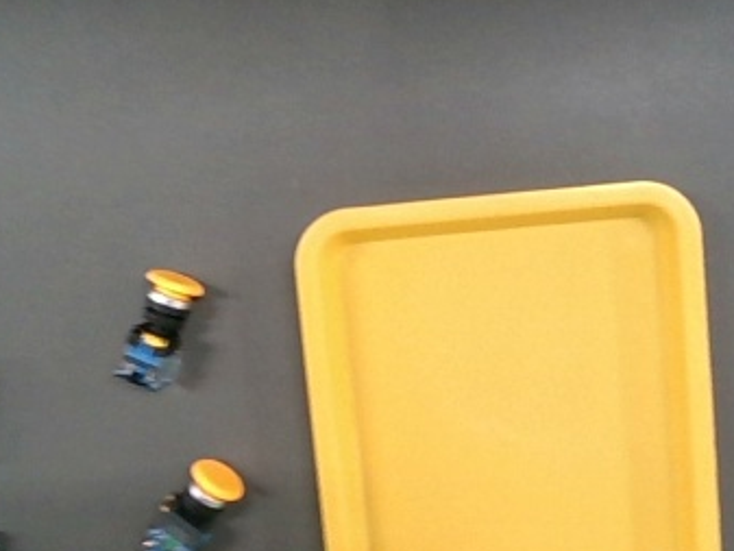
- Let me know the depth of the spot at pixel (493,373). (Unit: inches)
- About 23.0 in from the camera.
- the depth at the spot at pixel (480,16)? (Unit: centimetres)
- It's 57.5 cm away.
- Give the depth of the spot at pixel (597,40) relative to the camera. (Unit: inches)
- 22.3 in from the camera.
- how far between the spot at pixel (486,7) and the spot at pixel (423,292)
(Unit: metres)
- Estimated: 0.198 m.
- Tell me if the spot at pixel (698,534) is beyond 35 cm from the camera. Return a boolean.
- true
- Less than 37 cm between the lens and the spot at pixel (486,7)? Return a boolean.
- false
